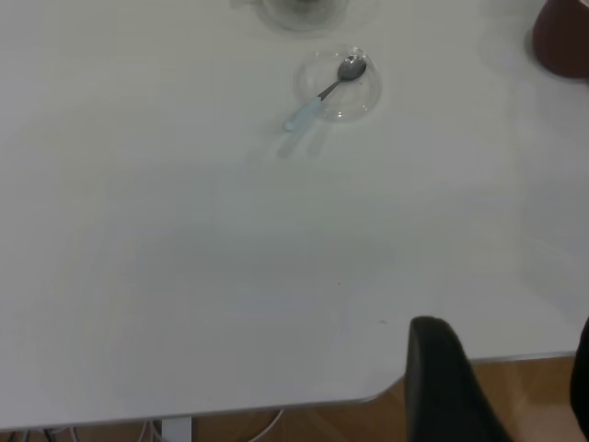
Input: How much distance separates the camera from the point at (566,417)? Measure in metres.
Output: 1.368 m or so.
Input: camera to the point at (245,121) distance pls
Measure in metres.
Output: Roughly 0.551 m.
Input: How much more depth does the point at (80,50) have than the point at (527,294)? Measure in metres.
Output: It's 0.098 m deeper.
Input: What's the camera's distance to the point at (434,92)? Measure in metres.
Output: Maybe 0.574 m.
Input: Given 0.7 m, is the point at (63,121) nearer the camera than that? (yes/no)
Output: yes
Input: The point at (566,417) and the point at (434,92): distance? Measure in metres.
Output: My estimate is 1.111 m.
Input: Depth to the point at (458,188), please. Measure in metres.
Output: The point at (458,188) sits about 0.527 m away.
